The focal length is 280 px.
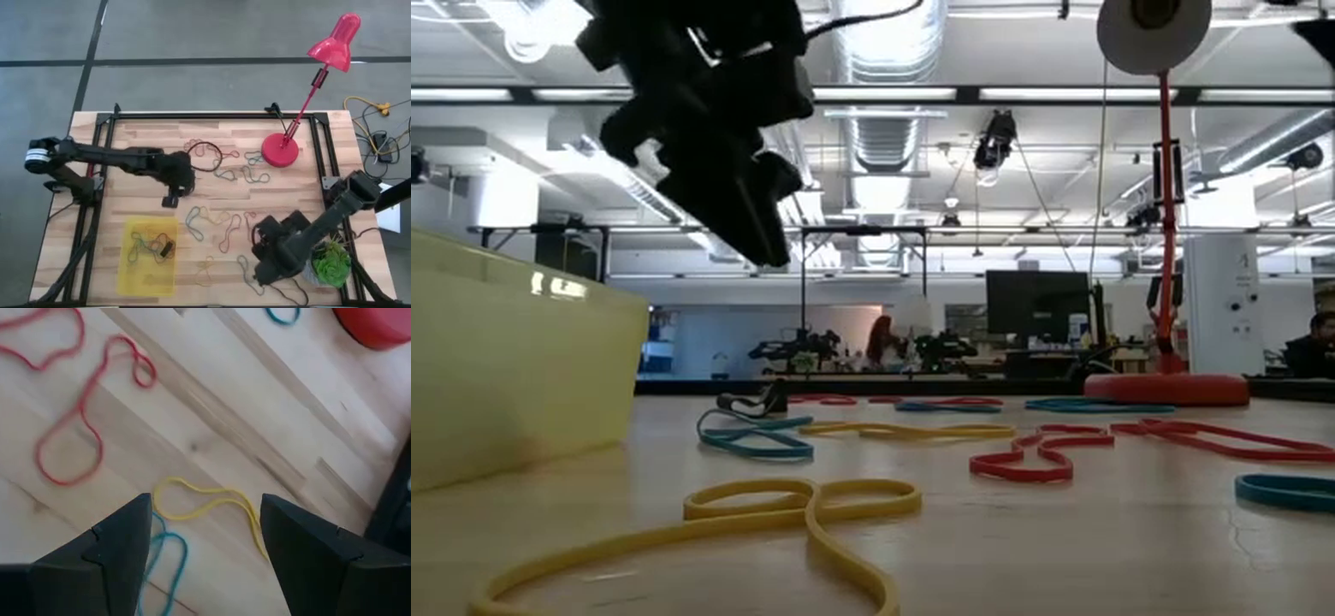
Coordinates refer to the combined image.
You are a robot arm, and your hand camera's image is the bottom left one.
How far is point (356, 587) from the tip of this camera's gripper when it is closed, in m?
0.058

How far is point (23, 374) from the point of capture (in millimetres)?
174

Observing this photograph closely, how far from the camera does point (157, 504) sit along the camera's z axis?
0.690ft

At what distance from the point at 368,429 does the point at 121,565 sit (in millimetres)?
322

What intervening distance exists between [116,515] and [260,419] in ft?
0.640

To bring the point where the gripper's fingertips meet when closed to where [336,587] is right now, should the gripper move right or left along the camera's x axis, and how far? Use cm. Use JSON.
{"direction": "right", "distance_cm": 2.7}

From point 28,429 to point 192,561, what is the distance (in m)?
0.153

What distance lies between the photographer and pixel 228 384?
9.50 inches

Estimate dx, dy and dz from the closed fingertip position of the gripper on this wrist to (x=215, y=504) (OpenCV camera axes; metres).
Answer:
(0.005, 0.016, 0.122)

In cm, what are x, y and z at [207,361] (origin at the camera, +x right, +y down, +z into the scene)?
(0.1, -8.4, 23.3)

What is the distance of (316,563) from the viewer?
73 millimetres

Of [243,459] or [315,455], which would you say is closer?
[243,459]

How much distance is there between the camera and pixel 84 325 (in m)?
0.192

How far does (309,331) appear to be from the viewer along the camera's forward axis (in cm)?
28.3

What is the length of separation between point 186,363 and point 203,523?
0.131 meters

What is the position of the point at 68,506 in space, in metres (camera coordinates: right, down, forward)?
(-0.093, 0.030, 0.184)

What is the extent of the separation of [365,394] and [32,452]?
32.7 cm

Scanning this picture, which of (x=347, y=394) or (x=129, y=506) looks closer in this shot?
(x=129, y=506)

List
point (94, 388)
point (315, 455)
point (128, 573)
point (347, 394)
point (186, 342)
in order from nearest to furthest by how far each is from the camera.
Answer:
point (128, 573) → point (94, 388) → point (186, 342) → point (315, 455) → point (347, 394)

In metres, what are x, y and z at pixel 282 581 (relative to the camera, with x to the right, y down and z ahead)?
(0.025, 0.039, 0.091)

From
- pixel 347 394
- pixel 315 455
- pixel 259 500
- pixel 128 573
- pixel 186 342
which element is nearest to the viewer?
pixel 128 573

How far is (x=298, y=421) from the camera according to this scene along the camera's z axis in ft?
0.896

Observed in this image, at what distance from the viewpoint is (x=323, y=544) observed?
0.070 metres

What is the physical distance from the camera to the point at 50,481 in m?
0.179

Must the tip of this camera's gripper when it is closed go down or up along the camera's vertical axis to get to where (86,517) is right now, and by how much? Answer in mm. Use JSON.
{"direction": "down", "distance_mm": 20}

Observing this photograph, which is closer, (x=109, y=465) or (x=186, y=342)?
(x=109, y=465)

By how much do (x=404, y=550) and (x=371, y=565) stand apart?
0.289 meters
